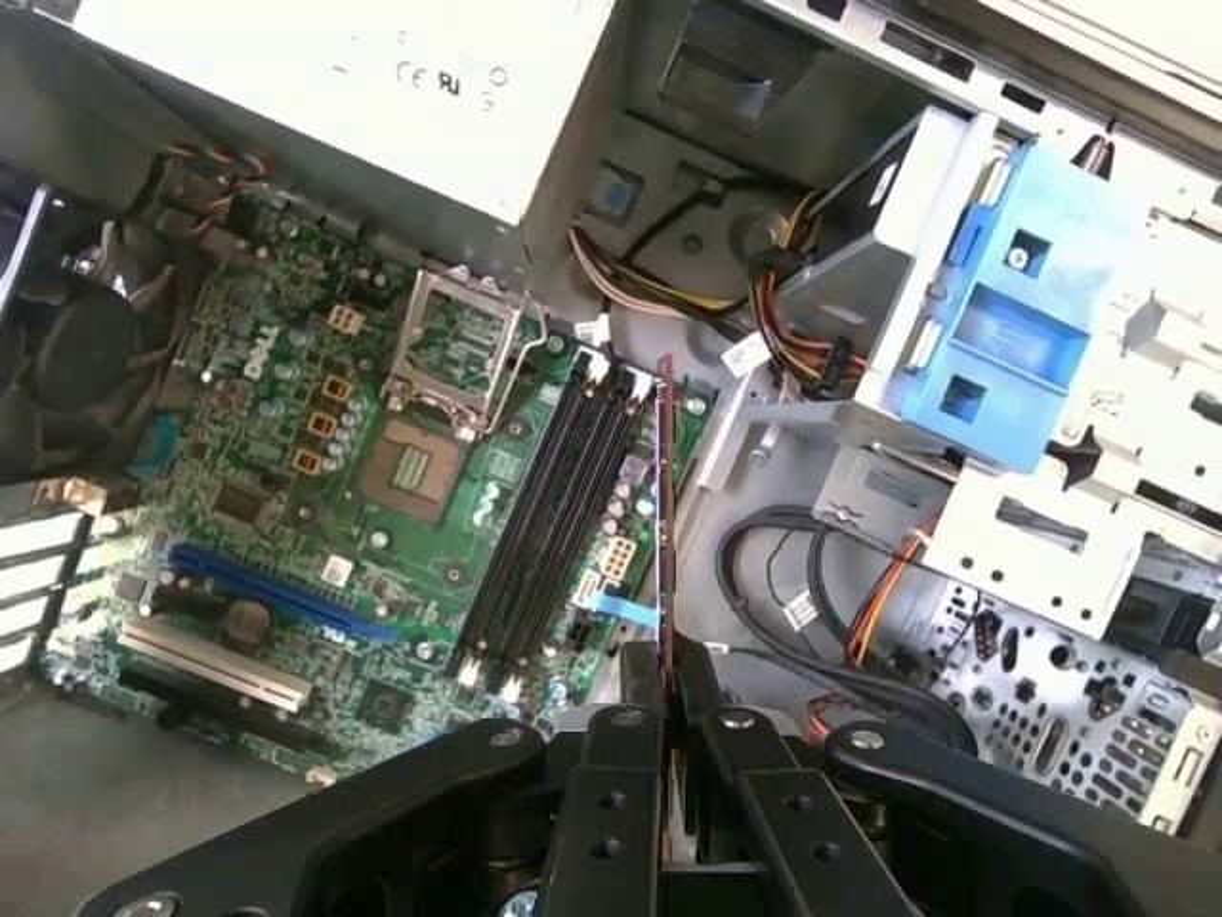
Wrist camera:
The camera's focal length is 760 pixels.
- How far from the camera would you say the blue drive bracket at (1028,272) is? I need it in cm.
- 20.9 centimetres
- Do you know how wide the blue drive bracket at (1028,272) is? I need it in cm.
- 4.4 centimetres
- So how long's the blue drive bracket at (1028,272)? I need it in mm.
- 81 millimetres
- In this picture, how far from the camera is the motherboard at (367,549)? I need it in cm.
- 35.3 centimetres
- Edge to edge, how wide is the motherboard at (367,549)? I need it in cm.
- 21.4 centimetres
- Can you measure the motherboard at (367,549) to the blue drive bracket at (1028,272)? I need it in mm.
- 288 millimetres
